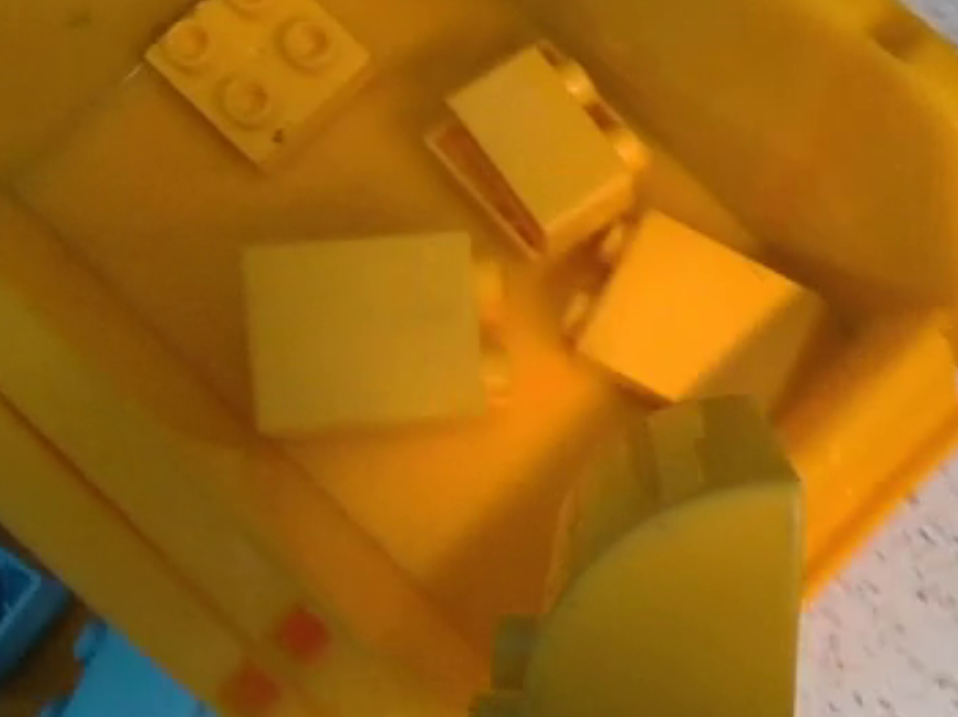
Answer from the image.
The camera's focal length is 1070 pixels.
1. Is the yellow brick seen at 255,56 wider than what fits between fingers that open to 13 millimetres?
Yes
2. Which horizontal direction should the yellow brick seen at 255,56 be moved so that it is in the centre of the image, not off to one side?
right
